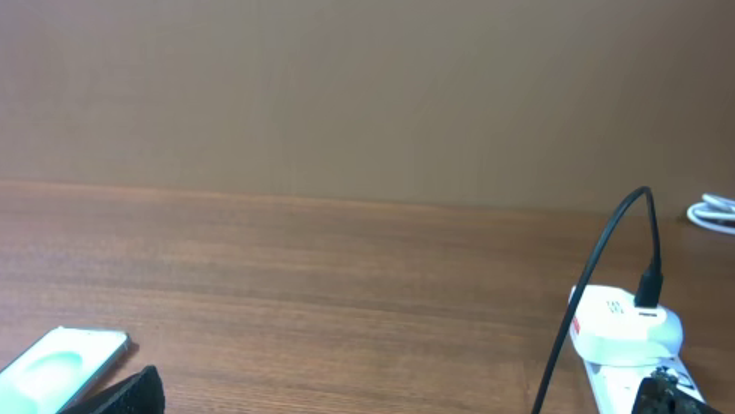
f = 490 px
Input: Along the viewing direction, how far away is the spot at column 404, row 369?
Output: 0.359 m
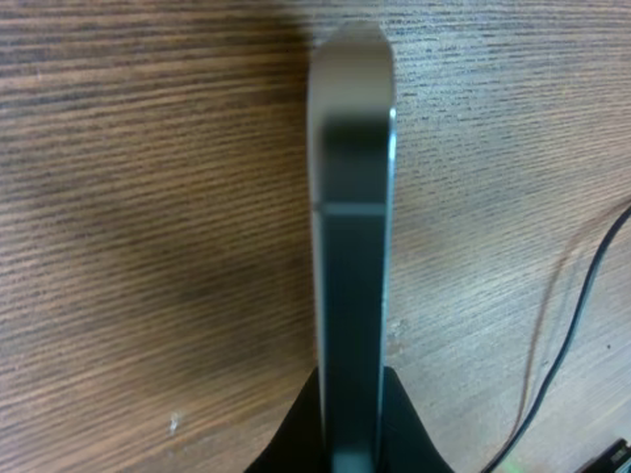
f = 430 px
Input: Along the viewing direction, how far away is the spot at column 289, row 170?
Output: 0.114 m
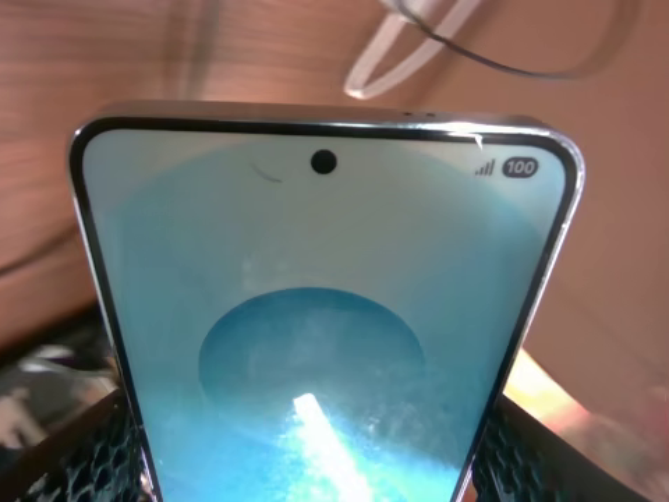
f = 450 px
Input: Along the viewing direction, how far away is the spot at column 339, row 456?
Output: 0.093 m
